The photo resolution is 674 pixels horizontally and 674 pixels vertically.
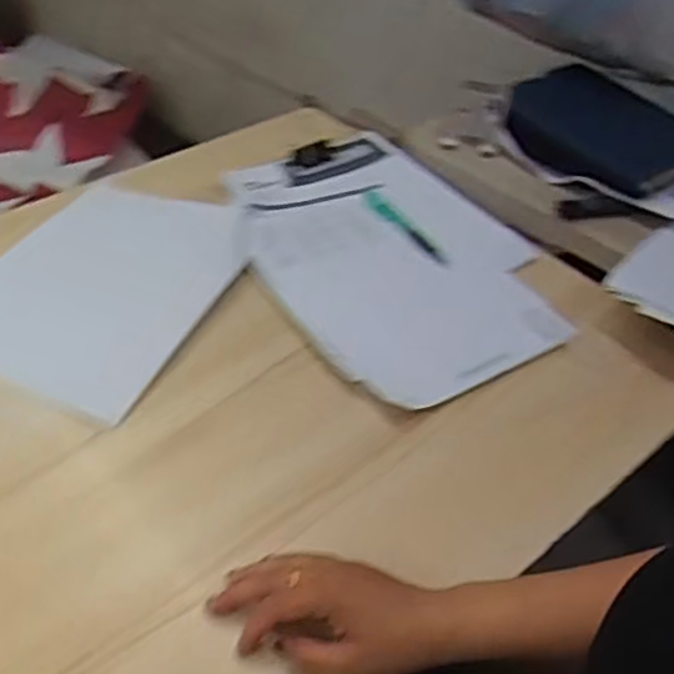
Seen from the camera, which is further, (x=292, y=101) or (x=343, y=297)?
(x=292, y=101)

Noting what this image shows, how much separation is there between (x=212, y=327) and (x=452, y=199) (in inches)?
12.31

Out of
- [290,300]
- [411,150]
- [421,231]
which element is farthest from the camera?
[411,150]

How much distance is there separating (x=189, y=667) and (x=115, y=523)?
4.73 inches

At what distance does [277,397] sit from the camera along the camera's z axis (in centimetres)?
67.7

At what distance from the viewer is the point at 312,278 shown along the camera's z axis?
0.786 meters

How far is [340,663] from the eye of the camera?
1.621 feet

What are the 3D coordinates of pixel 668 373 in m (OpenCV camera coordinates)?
(0.305, 0.034, 0.753)

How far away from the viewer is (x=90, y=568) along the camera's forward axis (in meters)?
0.556

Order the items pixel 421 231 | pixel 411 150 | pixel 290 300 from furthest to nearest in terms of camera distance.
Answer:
pixel 411 150, pixel 421 231, pixel 290 300

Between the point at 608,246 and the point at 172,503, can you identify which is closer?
the point at 172,503

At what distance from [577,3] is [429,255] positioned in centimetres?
34.6

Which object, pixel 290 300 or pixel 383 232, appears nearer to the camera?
pixel 290 300

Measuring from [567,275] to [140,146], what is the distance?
5.659ft

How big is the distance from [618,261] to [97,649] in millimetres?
593

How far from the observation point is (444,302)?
0.792m

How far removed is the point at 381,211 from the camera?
0.870 meters

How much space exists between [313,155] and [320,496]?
461 mm

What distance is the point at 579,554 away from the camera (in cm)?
60.3

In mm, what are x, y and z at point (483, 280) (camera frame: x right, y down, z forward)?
(146, -56, 813)

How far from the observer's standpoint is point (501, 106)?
3.046 ft

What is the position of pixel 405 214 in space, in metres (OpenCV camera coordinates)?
(0.072, -0.130, 0.865)

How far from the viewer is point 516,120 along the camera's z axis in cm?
90.8
